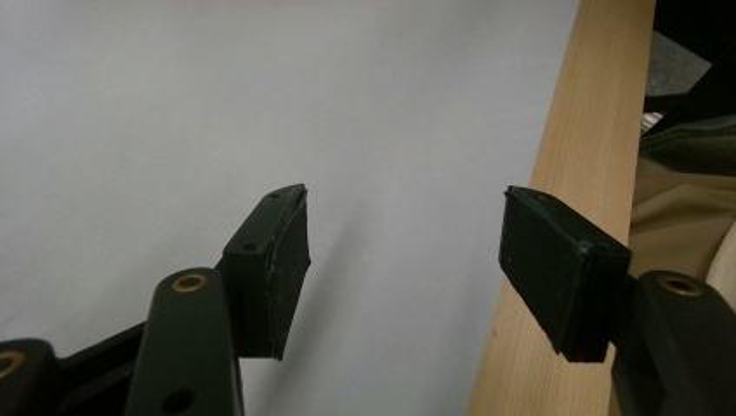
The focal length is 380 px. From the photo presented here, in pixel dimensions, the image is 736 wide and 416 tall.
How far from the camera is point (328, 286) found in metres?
0.156

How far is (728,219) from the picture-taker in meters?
0.229

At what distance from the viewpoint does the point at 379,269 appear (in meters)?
0.164

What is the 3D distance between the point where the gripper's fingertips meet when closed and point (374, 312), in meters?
0.062

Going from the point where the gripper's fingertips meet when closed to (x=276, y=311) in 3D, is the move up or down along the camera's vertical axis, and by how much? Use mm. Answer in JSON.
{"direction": "down", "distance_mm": 19}

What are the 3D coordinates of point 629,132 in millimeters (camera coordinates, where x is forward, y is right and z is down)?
(247, 173, -50)

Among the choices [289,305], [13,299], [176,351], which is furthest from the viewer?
[13,299]

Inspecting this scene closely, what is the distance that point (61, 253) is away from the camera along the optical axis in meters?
0.139

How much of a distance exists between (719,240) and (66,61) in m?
0.359

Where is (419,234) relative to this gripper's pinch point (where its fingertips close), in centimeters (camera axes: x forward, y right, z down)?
(6.2, 1.4, 1.0)

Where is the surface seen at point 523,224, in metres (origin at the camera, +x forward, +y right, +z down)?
(0.094, 0.039, 0.004)

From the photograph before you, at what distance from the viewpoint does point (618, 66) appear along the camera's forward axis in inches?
10.57

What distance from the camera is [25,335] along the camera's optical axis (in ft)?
0.422

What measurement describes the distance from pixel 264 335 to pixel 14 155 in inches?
5.78

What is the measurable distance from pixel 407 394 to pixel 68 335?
12.5 centimetres

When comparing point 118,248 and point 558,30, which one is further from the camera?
point 558,30

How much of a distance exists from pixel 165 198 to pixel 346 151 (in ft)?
0.265

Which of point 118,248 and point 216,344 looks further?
point 118,248

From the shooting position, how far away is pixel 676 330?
0.056 m

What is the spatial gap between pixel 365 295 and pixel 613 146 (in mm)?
194

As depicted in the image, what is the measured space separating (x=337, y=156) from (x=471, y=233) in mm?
73

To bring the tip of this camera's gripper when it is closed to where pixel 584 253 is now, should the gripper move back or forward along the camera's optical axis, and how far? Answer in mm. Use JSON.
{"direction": "back", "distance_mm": 40}

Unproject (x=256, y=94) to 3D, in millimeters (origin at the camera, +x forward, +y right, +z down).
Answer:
(181, -54, -55)

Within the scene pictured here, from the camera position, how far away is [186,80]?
175mm

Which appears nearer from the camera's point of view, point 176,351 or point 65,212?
point 176,351

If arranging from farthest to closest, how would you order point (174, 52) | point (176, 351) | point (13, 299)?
point (174, 52), point (13, 299), point (176, 351)

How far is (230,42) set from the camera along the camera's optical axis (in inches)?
7.40
